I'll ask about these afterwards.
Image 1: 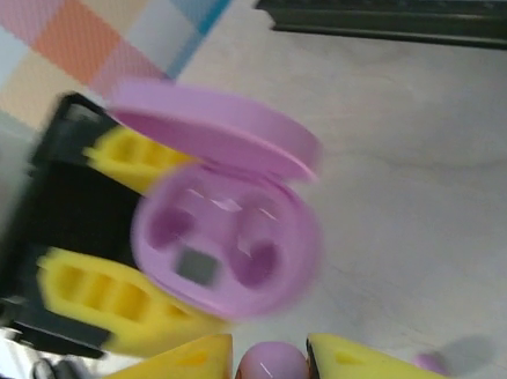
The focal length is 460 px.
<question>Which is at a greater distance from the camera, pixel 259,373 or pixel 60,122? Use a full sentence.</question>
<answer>Of pixel 259,373 and pixel 60,122, the one sitting further away is pixel 60,122.</answer>
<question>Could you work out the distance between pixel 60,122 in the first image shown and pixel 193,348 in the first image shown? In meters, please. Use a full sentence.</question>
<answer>Measured in 3D, the distance from pixel 60,122 in the first image shown to pixel 193,348 in the first image shown is 0.135 meters.</answer>
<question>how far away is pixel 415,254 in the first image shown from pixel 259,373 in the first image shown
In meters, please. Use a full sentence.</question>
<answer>From pixel 259,373 in the first image shown to pixel 415,254 in the first image shown it is 0.297 meters.</answer>
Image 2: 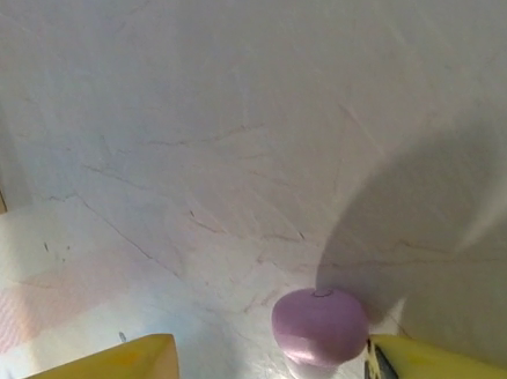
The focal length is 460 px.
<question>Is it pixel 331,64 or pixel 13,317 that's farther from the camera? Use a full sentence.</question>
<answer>Between pixel 331,64 and pixel 13,317, the greater distance from the camera belongs to pixel 13,317.</answer>
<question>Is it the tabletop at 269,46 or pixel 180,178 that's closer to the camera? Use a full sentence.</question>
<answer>Of pixel 180,178 and the tabletop at 269,46, the one nearer the lens is the tabletop at 269,46.</answer>
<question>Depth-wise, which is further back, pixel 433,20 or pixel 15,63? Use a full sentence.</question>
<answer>When pixel 433,20 and pixel 15,63 are compared by camera distance, the farther is pixel 15,63.</answer>
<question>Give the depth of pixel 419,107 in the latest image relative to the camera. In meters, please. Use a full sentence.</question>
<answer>Seen from the camera, pixel 419,107 in the latest image lies at a depth of 0.073 meters.</answer>
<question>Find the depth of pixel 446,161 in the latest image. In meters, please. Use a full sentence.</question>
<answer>Along the camera's viewing axis, pixel 446,161 in the latest image is 0.072 meters out.</answer>
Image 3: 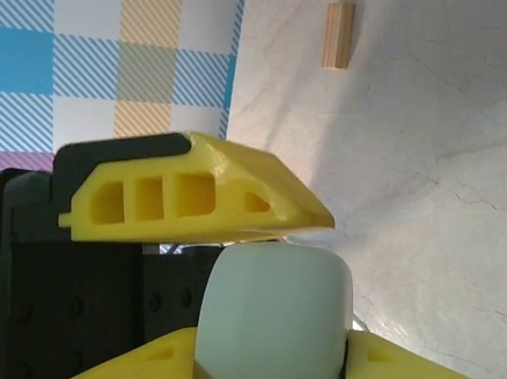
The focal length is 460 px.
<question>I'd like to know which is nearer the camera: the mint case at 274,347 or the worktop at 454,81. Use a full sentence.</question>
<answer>Of the worktop at 454,81 and the mint case at 274,347, the one nearer the lens is the mint case.</answer>
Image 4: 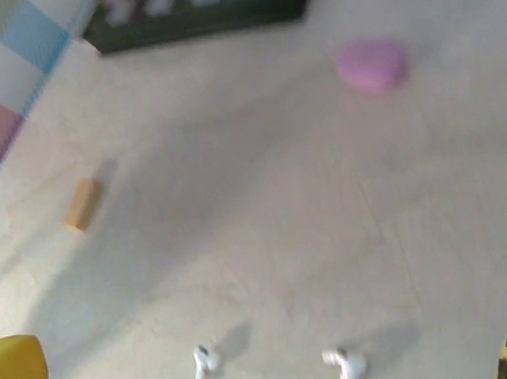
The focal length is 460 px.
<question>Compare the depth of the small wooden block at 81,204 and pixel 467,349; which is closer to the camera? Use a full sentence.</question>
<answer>Comparing the small wooden block at 81,204 with pixel 467,349, the nearer to the camera is pixel 467,349.</answer>
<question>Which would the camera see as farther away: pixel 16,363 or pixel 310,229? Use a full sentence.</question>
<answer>Comparing pixel 16,363 with pixel 310,229, the object at greater depth is pixel 310,229.</answer>
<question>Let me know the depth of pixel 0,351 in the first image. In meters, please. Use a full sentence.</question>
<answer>The camera is separated from pixel 0,351 in the first image by 0.617 meters.</answer>
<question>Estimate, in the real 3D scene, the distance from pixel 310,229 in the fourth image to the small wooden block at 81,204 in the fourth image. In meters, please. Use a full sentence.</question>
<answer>Pixel 310,229 in the fourth image and the small wooden block at 81,204 in the fourth image sit about 0.292 meters from each other.</answer>
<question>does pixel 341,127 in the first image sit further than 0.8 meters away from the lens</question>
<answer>Nope</answer>
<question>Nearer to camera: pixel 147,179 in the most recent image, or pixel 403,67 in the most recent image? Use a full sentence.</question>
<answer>Between pixel 147,179 in the most recent image and pixel 403,67 in the most recent image, the one closer to the camera is pixel 403,67 in the most recent image.</answer>
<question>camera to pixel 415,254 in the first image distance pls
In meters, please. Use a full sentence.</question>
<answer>The estimated depth of pixel 415,254 in the first image from the camera is 0.353 meters.</answer>
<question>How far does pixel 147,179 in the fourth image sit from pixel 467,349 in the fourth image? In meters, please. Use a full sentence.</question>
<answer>Pixel 147,179 in the fourth image lies at a distance from pixel 467,349 in the fourth image of about 0.356 meters.</answer>
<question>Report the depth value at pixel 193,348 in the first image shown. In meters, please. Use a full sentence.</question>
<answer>The camera's distance to pixel 193,348 in the first image shown comes out to 0.082 meters.</answer>
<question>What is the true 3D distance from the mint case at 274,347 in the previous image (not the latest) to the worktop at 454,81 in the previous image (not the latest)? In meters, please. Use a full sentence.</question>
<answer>The actual distance between the mint case at 274,347 in the previous image (not the latest) and the worktop at 454,81 in the previous image (not the latest) is close to 0.294 meters.</answer>
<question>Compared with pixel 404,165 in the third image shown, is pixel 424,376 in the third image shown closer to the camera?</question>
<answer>Yep</answer>
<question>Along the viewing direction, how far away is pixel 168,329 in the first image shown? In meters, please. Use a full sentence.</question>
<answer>From the lens, pixel 168,329 in the first image shown is about 0.130 meters away.</answer>
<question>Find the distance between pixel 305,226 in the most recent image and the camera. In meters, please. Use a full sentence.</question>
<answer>The distance between the lens and pixel 305,226 in the most recent image is 0.371 meters.</answer>
